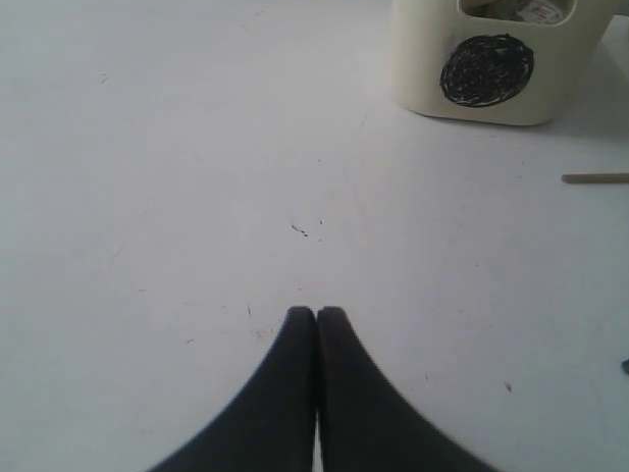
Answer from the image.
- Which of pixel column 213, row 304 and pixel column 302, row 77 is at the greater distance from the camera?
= pixel column 302, row 77
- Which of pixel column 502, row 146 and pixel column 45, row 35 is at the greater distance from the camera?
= pixel column 45, row 35
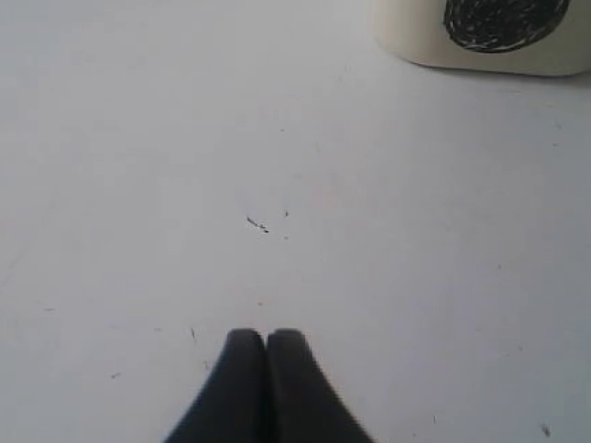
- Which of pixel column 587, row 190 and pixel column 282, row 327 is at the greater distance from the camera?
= pixel column 587, row 190
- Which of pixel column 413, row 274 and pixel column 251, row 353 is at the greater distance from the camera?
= pixel column 413, row 274
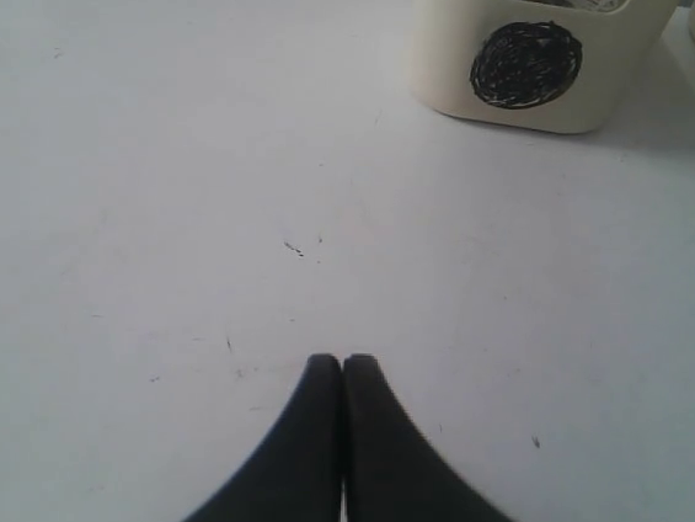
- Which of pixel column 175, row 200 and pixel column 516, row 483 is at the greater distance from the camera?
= pixel column 175, row 200
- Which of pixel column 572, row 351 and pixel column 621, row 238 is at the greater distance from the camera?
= pixel column 621, row 238
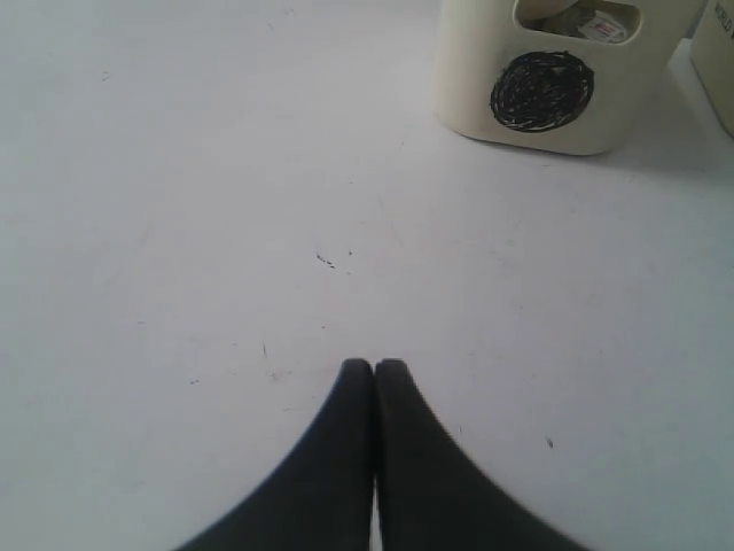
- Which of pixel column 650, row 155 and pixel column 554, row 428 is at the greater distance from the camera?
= pixel column 650, row 155
